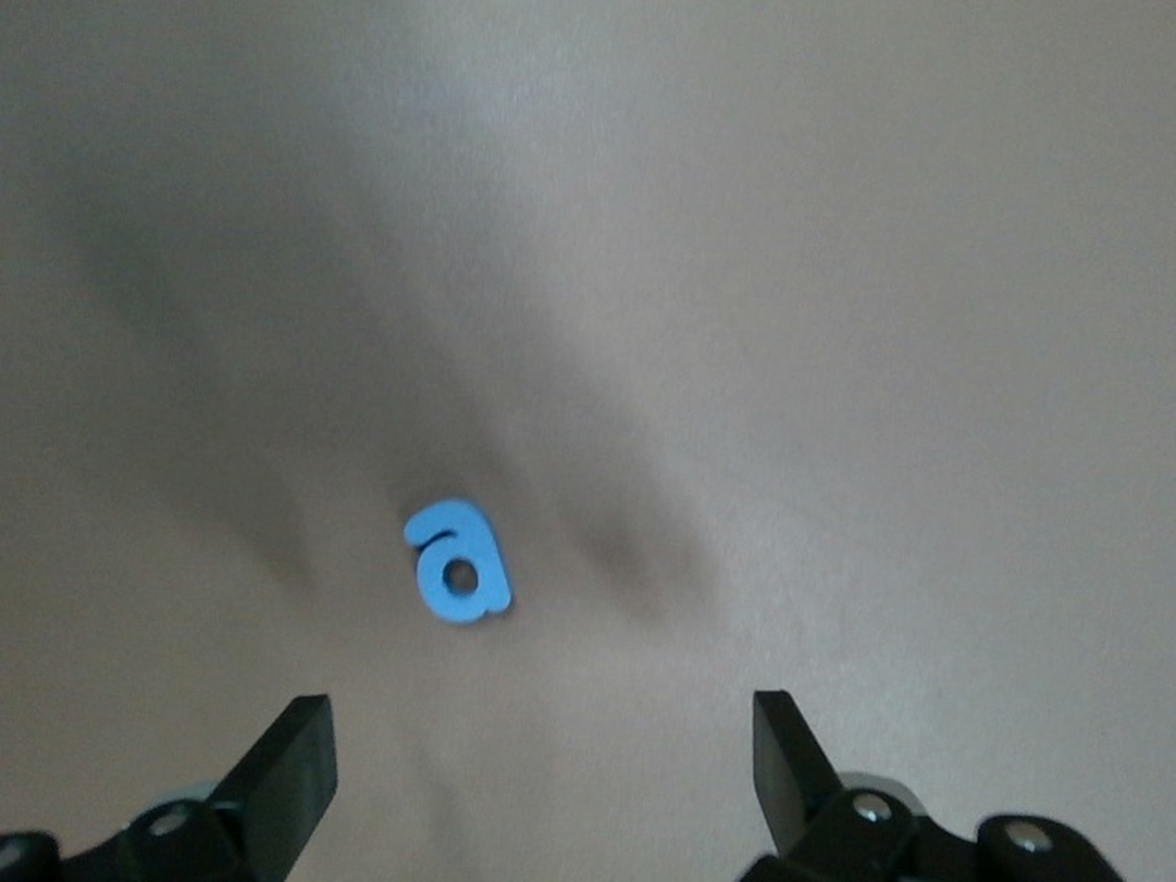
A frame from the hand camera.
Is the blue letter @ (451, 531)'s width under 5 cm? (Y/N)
Y.
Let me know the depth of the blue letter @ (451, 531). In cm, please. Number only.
19.6
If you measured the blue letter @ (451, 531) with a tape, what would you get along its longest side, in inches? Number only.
1.3
